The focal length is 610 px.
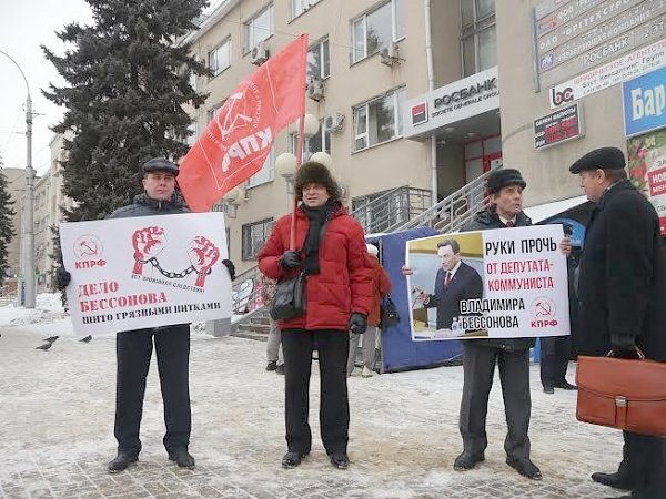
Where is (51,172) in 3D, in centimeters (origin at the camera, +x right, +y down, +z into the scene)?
(-3087, -846, 6681)

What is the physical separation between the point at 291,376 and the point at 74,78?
1947 centimetres

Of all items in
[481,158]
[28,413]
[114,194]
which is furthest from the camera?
[114,194]

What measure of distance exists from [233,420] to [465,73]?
535 inches

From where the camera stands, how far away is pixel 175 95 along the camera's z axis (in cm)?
2091

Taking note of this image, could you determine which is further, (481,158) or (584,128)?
(481,158)

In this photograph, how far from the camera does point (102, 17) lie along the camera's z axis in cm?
2098

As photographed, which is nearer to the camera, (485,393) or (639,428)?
(639,428)

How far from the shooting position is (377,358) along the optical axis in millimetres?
9211

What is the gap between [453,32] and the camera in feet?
54.9

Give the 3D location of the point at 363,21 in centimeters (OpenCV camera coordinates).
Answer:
(96, -716, 1911)

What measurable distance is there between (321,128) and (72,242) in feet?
55.0

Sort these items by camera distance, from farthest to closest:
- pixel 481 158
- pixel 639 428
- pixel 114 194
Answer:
pixel 114 194 > pixel 481 158 > pixel 639 428

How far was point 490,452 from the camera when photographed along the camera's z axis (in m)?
4.54

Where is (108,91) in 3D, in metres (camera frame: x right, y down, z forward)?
(-7.70, -5.42, 20.88)

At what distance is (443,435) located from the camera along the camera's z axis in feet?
16.9

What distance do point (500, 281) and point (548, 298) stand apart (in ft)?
1.17

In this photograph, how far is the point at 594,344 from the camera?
354cm

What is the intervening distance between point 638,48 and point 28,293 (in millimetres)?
24139

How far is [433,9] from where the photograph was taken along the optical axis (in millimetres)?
16359

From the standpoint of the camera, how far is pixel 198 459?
445cm

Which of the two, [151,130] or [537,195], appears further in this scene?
[151,130]

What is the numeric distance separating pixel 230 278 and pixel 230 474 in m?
1.42
